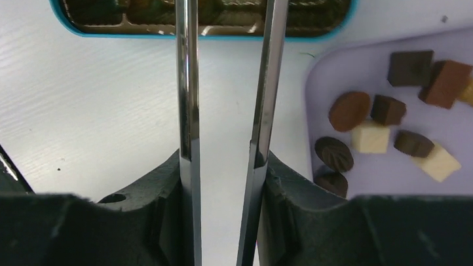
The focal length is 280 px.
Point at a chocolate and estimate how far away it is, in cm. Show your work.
Position in the image: (349, 109)
Edges: (333, 126), (366, 93)
Size in pixels = sqrt((366 - 333)**2 + (126 - 93)**2) = 47 px
Physical size ~ 3.6 cm
Distance from the camera = focal length * physical size / size in pixels = 280 * 3.6 / 47 = 21.4 cm
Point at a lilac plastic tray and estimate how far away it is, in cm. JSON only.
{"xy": [467, 129], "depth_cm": 23.8}
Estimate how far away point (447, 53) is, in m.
0.221
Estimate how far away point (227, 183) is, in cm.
27.4
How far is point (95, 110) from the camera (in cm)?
26.1
